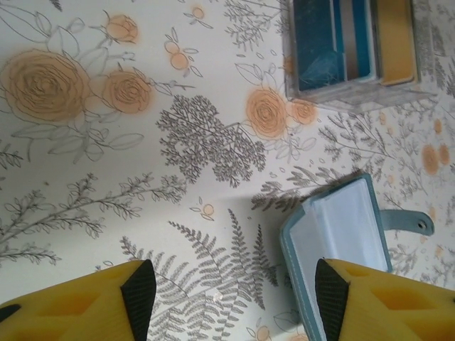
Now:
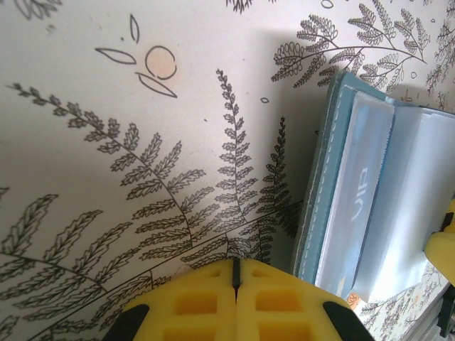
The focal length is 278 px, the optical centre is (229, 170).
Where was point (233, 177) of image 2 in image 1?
[238, 251]
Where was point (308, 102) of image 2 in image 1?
[272, 216]
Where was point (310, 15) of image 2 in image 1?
[266, 182]
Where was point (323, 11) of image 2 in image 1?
[272, 179]
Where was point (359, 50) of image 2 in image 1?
[296, 189]
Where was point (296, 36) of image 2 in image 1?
[260, 191]
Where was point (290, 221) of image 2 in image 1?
[271, 276]
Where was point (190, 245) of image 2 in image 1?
[221, 282]
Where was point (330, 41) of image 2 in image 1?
[279, 189]
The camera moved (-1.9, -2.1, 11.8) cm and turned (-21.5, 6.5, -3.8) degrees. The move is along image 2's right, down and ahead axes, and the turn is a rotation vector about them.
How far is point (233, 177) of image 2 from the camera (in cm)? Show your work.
Match in image 1: (238, 251)
Lens distortion: small
With the camera's turn undone = (238, 251) rotated by (21.5, -6.5, 3.8) degrees = (205, 144)
Parallax in y = 144 - 177 = -33 px
Pixels from centre = 144 - 170 = -26 px
Depth = (focal length · move down - pixels from centre · move ahead) / parallax = (278 · (-2.1) - (-26) · 11.8) / (-33) = (-583.8 - (-306.8)) / (-33) = -277 / (-33) = 8.4 cm
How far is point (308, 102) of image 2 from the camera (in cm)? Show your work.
Match in image 1: (272, 216)
Lens distortion: small
With the camera's turn undone = (272, 216) rotated by (21.5, -6.5, 3.8) degrees = (240, 112)
Parallax in x = 240 - 308 = -68 px
Pixels from centre = 240 - 229 = 11 px
Depth = (focal length · move right - pixels from centre · move ahead) / parallax = (278 · (-1.9) - 11 · 11.8) / (-68) = (-528.2 - 129.8) / (-68) = -658 / (-68) = 9.7 cm
